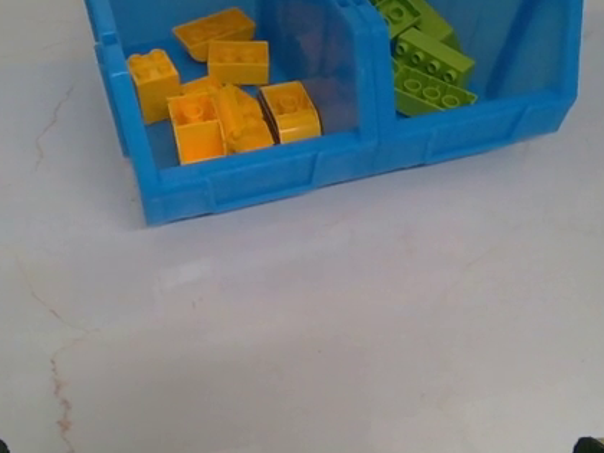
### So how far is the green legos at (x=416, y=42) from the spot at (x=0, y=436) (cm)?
roughly 40.8 centimeters

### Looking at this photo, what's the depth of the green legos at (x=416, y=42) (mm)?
roughly 472 millimeters

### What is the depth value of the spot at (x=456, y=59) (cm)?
roughly 46.0 centimeters

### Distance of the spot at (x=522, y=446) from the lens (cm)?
roughly 30.2 centimeters

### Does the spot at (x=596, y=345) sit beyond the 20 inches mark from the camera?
no

